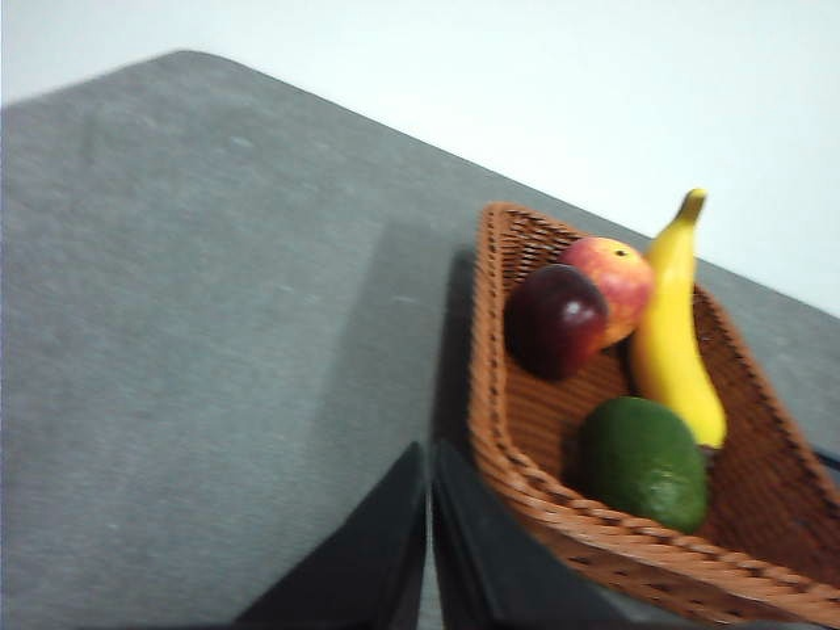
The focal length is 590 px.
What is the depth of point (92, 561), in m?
0.20
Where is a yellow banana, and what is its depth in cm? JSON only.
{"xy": [672, 335], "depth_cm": 39.2}
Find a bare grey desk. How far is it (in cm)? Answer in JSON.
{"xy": [198, 330], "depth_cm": 30.3}
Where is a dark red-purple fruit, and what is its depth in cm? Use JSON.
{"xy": [554, 319], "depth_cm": 34.4}
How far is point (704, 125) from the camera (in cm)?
67.1
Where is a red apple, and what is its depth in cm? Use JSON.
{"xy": [613, 281], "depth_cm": 38.5}
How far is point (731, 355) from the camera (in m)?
0.40
